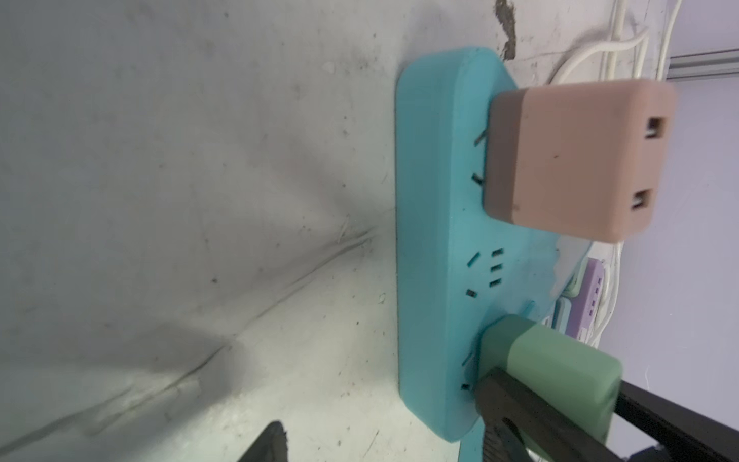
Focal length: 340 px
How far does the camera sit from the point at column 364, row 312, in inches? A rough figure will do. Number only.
5

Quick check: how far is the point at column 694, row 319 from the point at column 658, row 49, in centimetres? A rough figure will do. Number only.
43

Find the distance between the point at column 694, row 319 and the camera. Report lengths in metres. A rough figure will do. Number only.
0.56

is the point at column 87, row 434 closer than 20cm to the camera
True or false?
true

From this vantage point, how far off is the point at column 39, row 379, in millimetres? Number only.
74

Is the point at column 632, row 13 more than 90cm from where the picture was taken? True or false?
false

